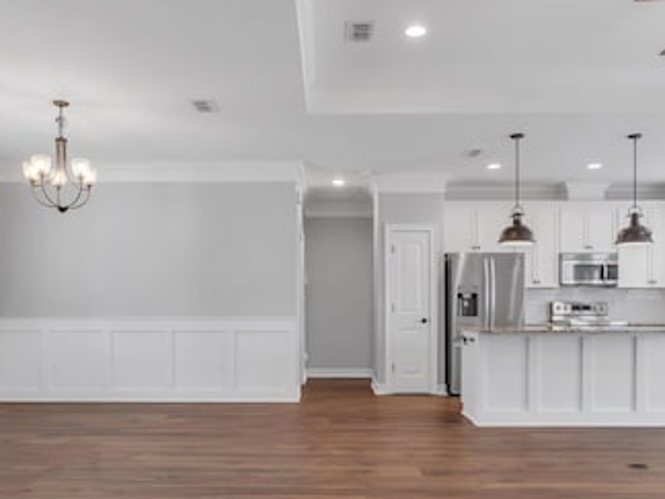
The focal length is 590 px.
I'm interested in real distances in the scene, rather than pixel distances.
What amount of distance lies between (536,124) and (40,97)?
421 centimetres

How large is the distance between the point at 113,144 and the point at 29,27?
2.64 meters

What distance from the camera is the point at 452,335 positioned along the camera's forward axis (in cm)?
739

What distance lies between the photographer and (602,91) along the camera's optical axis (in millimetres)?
5107

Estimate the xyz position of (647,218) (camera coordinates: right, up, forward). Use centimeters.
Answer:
(420, 38, 797)

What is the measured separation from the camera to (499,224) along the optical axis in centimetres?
801

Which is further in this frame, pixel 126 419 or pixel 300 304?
pixel 300 304

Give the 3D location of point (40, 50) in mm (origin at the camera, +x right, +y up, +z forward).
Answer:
(-1900, 1270, 3998)

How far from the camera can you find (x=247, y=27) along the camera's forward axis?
145 inches

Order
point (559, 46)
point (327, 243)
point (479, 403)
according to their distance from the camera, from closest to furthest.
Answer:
point (559, 46), point (479, 403), point (327, 243)

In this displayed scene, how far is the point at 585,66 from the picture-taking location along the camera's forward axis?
4.99 metres

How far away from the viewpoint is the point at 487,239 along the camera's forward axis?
315 inches

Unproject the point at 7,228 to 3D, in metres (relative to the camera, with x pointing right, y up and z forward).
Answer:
(-3.82, 0.21, 7.00)

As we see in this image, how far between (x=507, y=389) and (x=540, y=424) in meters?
0.43

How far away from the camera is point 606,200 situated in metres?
8.13

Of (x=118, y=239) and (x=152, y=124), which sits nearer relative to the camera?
(x=152, y=124)

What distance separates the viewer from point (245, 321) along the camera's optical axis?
690 cm

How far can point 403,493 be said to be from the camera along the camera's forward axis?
3.36m

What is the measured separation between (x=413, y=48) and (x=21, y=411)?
5295 mm

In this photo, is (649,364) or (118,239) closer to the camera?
(649,364)

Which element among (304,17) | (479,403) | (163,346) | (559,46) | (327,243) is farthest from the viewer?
(327,243)

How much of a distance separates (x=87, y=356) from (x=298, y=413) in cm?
270

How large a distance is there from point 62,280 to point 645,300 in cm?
761
